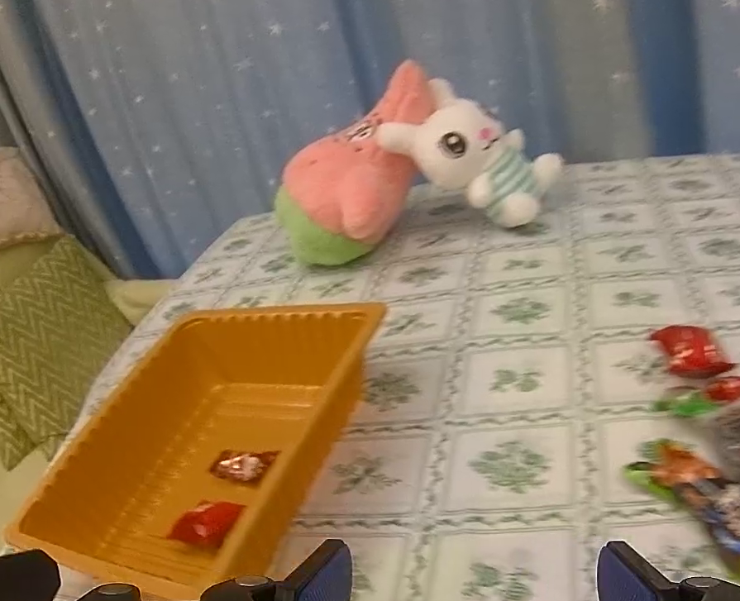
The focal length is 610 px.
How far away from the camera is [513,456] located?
386 mm

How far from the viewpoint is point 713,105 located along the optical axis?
2.499 feet

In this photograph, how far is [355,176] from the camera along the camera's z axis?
0.640 metres

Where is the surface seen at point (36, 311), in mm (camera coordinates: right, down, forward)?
(-750, -6, 1244)

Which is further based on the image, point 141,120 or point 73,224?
point 73,224

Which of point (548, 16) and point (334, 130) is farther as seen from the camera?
point (334, 130)

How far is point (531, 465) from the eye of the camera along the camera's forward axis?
14.72 inches

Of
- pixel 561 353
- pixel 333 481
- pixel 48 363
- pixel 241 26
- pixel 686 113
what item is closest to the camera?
pixel 333 481

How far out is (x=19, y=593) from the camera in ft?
0.524

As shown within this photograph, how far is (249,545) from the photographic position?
1.059 feet

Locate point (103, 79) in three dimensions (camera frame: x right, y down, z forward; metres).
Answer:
(-0.630, -0.528, 1.287)

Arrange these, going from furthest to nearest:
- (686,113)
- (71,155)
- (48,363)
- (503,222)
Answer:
1. (71,155)
2. (48,363)
3. (686,113)
4. (503,222)

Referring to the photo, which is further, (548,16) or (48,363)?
(48,363)

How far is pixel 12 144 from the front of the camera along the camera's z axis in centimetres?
147.3

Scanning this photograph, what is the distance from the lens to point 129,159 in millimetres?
1386

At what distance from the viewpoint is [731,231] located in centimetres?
55.3

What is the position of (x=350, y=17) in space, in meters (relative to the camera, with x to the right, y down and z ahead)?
(-0.051, -0.496, 1.003)

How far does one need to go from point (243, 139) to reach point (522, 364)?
2.878 feet

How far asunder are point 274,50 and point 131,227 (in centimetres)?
69.7

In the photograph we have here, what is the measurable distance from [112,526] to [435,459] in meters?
0.264

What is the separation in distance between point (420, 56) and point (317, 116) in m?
0.236

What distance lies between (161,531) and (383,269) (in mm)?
361

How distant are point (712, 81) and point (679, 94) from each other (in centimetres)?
5.5
